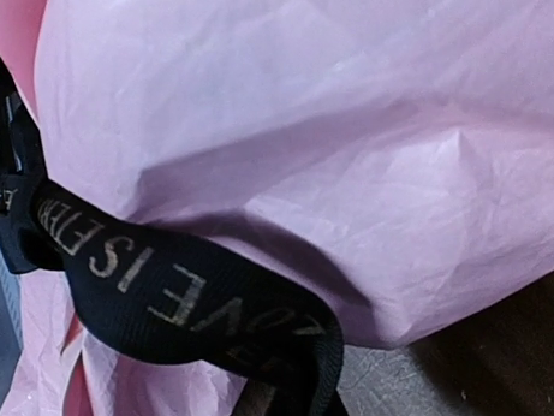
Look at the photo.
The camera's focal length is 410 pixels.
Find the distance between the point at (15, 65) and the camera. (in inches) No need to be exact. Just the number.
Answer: 3
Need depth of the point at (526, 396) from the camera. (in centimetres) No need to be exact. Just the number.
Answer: 9
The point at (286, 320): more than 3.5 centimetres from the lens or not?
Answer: Yep
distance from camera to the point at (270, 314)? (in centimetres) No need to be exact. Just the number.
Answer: 8
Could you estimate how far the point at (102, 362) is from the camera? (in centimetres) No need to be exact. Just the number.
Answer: 11
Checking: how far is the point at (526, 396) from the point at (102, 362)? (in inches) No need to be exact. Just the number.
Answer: 5
